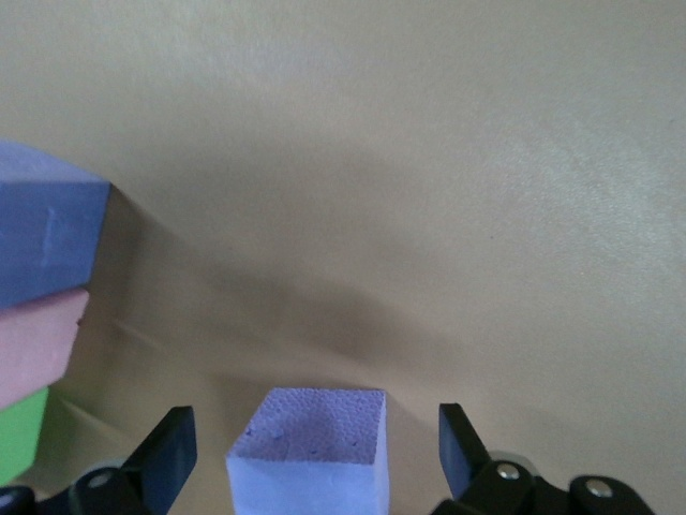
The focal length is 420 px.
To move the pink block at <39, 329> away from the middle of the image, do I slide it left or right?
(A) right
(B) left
(B) left
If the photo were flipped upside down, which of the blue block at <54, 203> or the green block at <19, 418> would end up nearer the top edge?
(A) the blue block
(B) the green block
(B) the green block
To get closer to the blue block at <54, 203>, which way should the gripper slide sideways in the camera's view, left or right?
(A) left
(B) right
(A) left
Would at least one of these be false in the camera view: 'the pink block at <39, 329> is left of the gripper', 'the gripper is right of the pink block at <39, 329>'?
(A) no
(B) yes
(A) no
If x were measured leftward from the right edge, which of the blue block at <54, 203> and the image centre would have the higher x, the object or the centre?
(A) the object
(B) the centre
(A) the object
